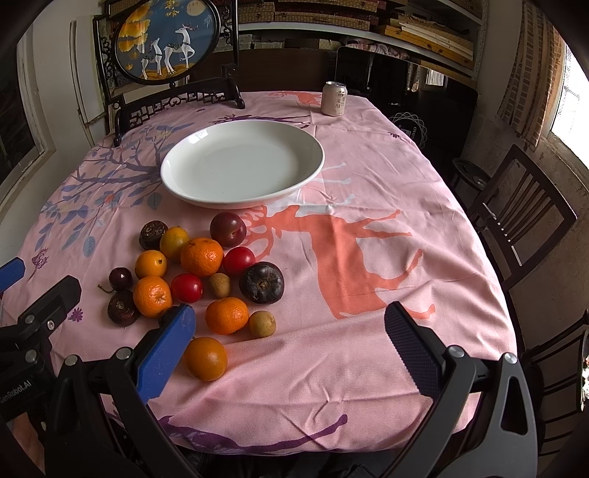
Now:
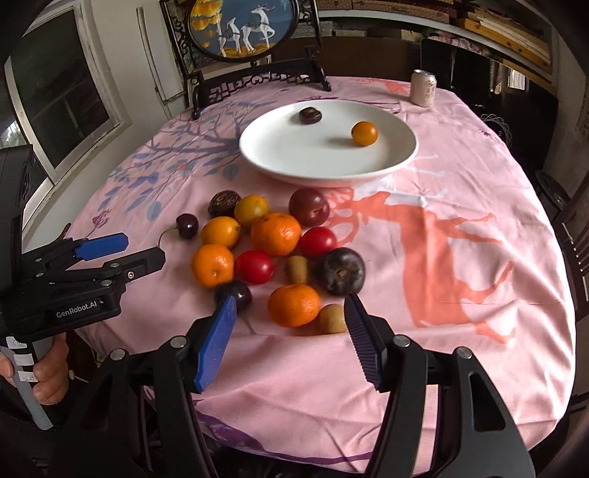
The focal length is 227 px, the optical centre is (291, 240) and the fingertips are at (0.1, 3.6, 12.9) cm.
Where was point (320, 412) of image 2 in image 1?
[273, 401]
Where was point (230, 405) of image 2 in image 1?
[198, 412]
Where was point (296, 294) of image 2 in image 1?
[227, 307]
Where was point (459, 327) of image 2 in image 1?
[376, 312]
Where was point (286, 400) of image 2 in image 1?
[241, 397]
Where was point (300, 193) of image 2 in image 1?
[218, 217]
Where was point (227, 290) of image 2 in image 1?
[168, 314]
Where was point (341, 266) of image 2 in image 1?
[261, 278]
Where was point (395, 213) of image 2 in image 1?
[305, 223]
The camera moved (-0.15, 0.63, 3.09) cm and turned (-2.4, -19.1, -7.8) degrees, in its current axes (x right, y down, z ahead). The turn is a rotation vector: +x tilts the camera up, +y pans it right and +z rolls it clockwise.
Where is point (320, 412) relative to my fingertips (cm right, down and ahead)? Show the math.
Match in image 1: (273, 401)
Lens distortion: too large to triangulate
Depth by eye ≈ 11.7 cm
Right of the camera ≈ 1.9 cm
Down from the camera ≈ 11.4 cm
Offset = (right, down, depth) - fingertips = (1.9, 11.4, 11.7) - (0.1, 3.6, 12.9) = (1.8, 7.8, -1.2) cm
Would closing now pinch that exact spot? no
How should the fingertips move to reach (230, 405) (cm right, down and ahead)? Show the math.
Match in image 1: (198, 412)
Lens distortion: too large to triangulate
Depth by eye ≈ 12.7 cm
Right of the camera ≈ -4.4 cm
Down from the camera ≈ 11.9 cm
Offset = (right, down, depth) - fingertips = (-4.4, 11.9, 12.7) - (0.1, 3.6, 12.9) = (-4.5, 8.3, -0.2) cm
Would closing now pinch that exact spot? no
